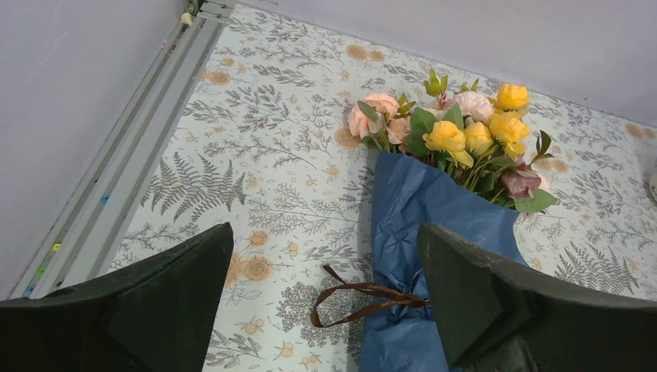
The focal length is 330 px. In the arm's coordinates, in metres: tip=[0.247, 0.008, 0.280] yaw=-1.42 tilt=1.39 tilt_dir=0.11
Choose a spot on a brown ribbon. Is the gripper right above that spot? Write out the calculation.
Brown ribbon: at (375, 290)
Where the gripper would land: (278, 318)
Gap right in the picture ≈ 0.103 m
Gap up in the picture ≈ 0.028 m
Picture right, in the arm's axes = (cos(yaw), sin(yaw)) = (cos(-1.42), sin(-1.42)) = (0.150, -0.989)
Picture up, in the arm's axes = (-sin(yaw), cos(yaw)) = (0.989, 0.150)
Move = gap right × picture right + gap up × picture up = 0.103 × (0.150, -0.989) + 0.028 × (0.989, 0.150) = (0.043, -0.098) m
New position = tip + move = (0.247, 0.008) + (0.043, -0.098) = (0.290, -0.090) m
Length of the move = √(0.043² + (-0.098)²) = 0.107 m
Lined up (within 0.02 m)? 0.107 ≥ 0.02, so no
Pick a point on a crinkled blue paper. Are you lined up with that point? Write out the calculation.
Crinkled blue paper: at (418, 195)
Where the gripper would land: (278, 318)
Gap right in the picture ≈ 0.153 m
Gap up in the picture ≈ 0.134 m
Picture right, in the arm's axes = (cos(yaw), sin(yaw)) = (cos(-1.42), sin(-1.42)) = (0.150, -0.989)
Picture up, in the arm's axes = (-sin(yaw), cos(yaw)) = (0.989, 0.150)
Move = gap right × picture right + gap up × picture up = 0.153 × (0.150, -0.989) + 0.134 × (0.989, 0.150) = (0.155, -0.131) m
New position = tip + move = (0.247, 0.008) + (0.155, -0.131) = (0.402, -0.123) m
Length of the move = √(0.155² + (-0.131)²) = 0.203 m
Lined up (within 0.02 m)? 0.203 ≥ 0.02, so no
